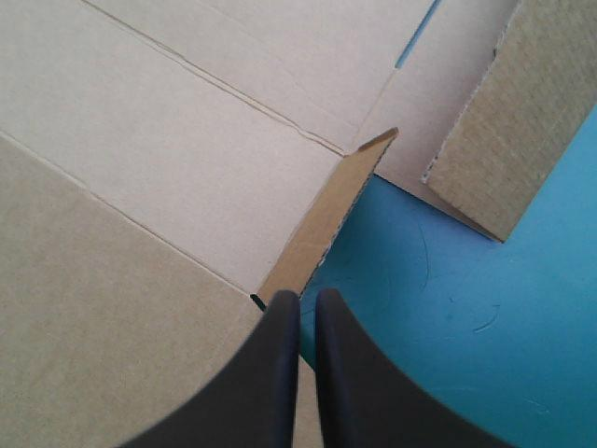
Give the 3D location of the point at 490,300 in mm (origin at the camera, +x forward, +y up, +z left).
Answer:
(268, -56, -111)

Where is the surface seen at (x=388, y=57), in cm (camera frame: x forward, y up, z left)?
(27.9, 8.7, -5.5)

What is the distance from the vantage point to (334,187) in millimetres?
262

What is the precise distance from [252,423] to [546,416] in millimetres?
263

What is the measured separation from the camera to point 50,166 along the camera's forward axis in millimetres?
307

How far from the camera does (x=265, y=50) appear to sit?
29.1 centimetres

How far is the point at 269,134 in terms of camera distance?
28.8cm

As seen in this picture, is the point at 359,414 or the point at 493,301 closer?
the point at 359,414

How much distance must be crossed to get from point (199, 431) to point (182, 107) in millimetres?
259

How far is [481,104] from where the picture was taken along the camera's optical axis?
0.196 meters

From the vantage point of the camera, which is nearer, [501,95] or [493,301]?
[501,95]

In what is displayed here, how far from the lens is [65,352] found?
298 millimetres

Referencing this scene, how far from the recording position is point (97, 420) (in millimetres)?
294

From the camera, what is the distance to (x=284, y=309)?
10.5 centimetres

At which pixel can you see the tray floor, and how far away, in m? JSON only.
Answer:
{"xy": [187, 168], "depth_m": 0.295}

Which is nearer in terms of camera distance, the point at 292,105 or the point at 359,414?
the point at 359,414

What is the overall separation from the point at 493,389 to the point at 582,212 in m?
0.112

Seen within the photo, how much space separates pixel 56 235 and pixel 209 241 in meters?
0.103

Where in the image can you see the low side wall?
(326, 219)
